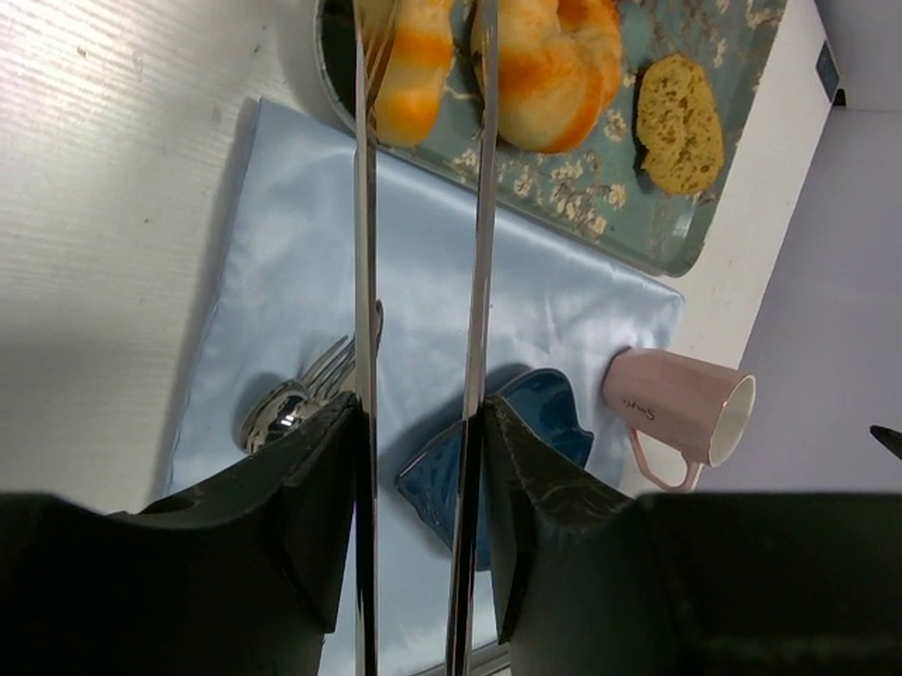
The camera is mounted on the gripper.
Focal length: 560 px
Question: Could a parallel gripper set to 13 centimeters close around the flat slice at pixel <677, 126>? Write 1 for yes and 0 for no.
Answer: 1

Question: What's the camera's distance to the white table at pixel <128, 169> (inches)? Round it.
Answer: The white table at pixel <128, 169> sits about 8 inches away.

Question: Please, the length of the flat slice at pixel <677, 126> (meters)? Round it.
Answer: Approximately 0.11 meters.

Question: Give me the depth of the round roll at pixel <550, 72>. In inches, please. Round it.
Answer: I'd say 11 inches.

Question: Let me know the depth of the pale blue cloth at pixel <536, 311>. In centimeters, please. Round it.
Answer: Depth: 41 centimeters.

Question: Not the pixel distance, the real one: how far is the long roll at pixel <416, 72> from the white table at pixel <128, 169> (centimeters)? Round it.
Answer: Roughly 12 centimeters in a straight line.

